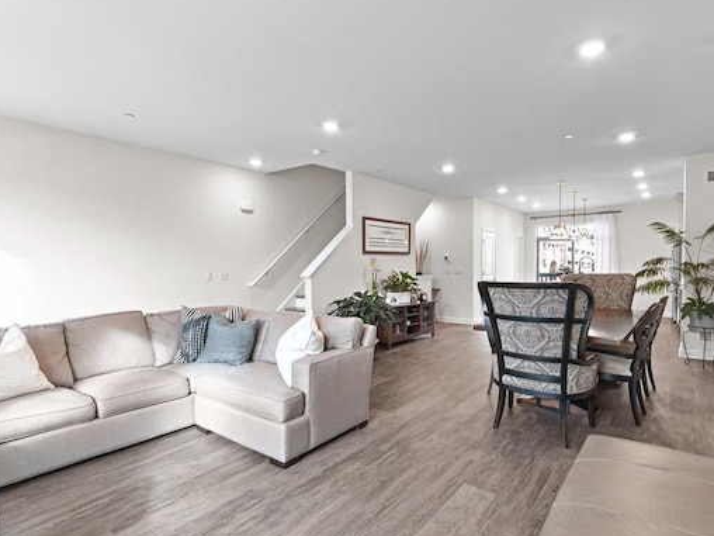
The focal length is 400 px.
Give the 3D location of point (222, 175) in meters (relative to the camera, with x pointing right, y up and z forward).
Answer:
(-1.75, 1.22, 5.14)

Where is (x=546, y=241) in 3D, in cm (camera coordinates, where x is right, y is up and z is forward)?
(503, 72, 1058)

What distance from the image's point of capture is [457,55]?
8.04 feet

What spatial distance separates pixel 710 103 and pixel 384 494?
3918 mm

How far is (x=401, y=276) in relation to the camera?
640 cm

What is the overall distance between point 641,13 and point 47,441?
4030mm

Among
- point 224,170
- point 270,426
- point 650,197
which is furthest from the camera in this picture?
point 650,197

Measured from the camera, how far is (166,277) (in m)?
4.58

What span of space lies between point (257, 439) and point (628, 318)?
11.6 feet

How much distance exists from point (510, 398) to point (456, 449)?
993 mm

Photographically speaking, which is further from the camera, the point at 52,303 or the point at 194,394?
the point at 52,303

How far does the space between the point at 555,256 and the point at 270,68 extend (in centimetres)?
988

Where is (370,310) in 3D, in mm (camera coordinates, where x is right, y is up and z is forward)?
(176, -551, 5244)

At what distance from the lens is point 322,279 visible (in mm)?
5237

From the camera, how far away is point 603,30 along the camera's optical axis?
2.17 meters

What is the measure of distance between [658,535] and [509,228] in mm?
9386

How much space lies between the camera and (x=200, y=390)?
2981mm

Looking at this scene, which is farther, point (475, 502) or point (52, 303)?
point (52, 303)

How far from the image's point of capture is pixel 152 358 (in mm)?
3337

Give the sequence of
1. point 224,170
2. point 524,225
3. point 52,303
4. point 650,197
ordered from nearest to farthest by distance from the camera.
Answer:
point 52,303, point 224,170, point 650,197, point 524,225

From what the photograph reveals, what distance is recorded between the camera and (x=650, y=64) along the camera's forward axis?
2554 mm

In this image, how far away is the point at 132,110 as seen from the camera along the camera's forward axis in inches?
130

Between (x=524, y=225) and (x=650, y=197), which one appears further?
(x=524, y=225)
